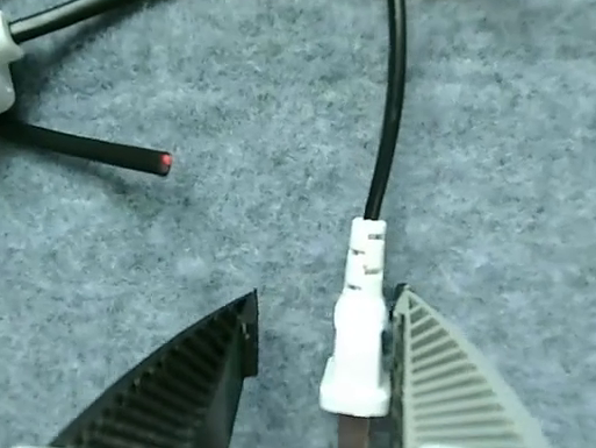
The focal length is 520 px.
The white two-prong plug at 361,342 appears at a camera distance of 4.5 inches.
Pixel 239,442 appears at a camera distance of 5.2 inches.
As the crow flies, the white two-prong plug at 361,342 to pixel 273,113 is 2.2 inches.
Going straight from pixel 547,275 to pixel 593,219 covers 0.6 inches.
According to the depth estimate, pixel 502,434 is 3.3 inches from the camera.
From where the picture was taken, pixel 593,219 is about 4.5 inches away.
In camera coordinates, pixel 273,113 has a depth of 4.9 inches.
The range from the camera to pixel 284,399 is 5.1 inches.
